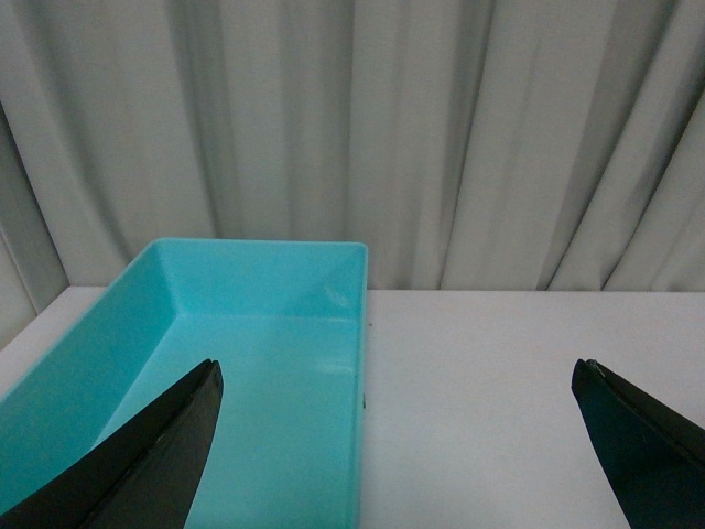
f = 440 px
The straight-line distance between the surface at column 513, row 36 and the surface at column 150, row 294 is 0.449 m.
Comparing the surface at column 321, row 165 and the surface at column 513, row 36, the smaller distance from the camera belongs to the surface at column 513, row 36.
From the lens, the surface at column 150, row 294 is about 0.479 m away.
